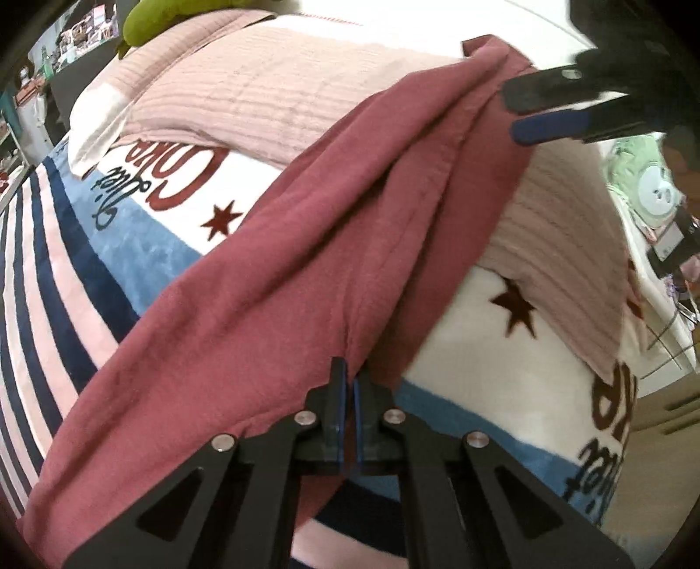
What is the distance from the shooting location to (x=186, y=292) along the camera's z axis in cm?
13.2

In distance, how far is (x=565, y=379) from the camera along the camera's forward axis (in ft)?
0.479

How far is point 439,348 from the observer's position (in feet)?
0.508

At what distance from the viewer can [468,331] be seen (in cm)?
16.1

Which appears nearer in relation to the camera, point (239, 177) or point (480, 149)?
point (480, 149)

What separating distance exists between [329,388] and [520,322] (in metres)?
0.151

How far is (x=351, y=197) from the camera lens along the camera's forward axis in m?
0.146

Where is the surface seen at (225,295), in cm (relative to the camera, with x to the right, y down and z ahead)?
(-6.7, 0.0, 13.6)

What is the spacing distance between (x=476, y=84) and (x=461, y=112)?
4.2 centimetres

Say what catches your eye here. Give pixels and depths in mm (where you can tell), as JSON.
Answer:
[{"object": "green pillow", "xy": [161, 17]}, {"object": "maroon pants", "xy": [332, 244], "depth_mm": 149}]

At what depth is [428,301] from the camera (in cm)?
14.8

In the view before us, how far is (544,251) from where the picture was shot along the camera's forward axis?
0.486 feet

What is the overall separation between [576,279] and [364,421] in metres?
0.177

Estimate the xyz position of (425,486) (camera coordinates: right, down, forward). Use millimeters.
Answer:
(18, 45, 49)

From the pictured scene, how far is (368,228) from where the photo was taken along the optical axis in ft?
0.486

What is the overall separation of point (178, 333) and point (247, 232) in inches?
2.83

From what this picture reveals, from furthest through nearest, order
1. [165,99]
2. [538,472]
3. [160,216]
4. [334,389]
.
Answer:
[165,99] → [160,216] → [538,472] → [334,389]

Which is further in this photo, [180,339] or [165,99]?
[165,99]
